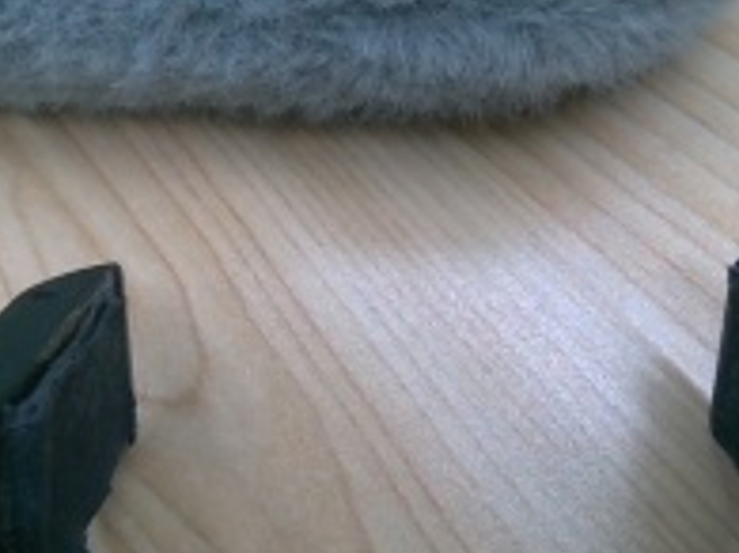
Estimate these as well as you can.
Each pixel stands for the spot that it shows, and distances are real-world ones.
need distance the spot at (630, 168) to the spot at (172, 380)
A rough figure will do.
74 mm
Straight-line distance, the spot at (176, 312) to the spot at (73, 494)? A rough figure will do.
42 mm
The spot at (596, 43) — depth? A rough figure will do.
113 mm
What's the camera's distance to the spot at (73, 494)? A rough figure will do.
72 mm
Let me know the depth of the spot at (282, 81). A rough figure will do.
117 mm
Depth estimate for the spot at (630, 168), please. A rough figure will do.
125 mm
